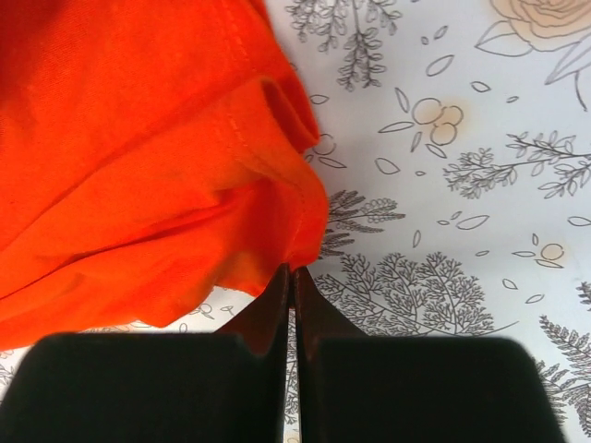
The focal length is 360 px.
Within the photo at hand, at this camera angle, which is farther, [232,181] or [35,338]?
[35,338]

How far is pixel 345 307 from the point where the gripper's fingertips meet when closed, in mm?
31

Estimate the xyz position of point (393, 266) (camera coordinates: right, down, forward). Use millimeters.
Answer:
(40, 17, 148)

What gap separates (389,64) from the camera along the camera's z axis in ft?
0.383

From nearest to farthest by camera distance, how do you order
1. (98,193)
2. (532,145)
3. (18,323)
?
(532,145)
(98,193)
(18,323)

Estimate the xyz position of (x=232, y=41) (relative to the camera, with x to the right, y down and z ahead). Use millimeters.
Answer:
(-21, -61, 120)

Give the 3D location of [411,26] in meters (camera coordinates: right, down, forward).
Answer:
(0.036, -0.062, 0.111)

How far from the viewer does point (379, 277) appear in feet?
0.496

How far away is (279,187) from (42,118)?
0.099 m

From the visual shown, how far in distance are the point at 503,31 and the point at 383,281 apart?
96 millimetres

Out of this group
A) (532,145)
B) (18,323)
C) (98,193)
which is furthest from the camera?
(18,323)

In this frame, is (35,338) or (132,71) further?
(35,338)

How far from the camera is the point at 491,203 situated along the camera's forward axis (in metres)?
0.130

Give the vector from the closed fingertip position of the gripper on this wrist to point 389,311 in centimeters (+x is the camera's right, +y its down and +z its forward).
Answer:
(4.2, 1.8, 0.8)

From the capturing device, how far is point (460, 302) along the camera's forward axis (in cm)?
15.0

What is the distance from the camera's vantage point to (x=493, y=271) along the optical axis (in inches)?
5.57

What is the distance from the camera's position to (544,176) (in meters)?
0.123

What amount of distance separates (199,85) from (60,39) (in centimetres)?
5.3

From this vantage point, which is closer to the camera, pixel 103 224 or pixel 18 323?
pixel 103 224

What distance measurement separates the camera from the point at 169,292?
0.523 ft

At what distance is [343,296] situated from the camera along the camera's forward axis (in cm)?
15.8

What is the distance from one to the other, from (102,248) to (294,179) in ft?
0.301

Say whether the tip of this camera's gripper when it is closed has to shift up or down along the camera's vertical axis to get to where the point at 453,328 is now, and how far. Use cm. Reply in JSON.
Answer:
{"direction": "down", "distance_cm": 2.5}

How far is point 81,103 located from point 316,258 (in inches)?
4.31

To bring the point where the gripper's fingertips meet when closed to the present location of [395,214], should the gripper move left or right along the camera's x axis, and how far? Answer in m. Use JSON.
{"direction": "right", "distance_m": 0.039}

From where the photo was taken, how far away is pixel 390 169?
131 millimetres

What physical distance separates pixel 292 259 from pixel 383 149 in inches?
2.20
